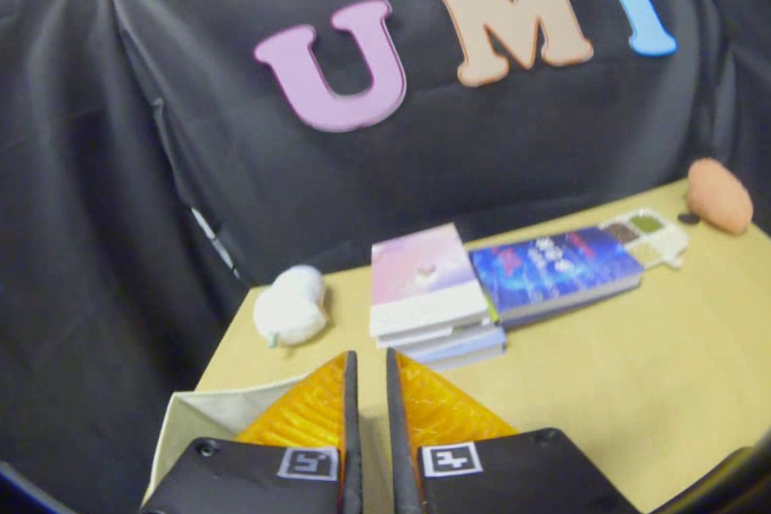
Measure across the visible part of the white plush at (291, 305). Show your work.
Real size ≈ 12.2 cm
Opposite edges: (253, 308), (324, 303)
Size in pixels = √((324 - 253)² + (308 - 303)²) = 71 px
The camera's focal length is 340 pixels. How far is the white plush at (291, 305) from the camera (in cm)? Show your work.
Distance = focal length × real size / size in pixels = 340 × 12.2 / 71 = 58.4 cm
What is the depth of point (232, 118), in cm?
73.2
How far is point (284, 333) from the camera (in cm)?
53.1
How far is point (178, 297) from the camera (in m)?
0.72
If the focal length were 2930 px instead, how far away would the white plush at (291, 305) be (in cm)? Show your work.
Distance = focal length × real size / size in pixels = 2930 × 12.2 / 71 = 503.5 cm
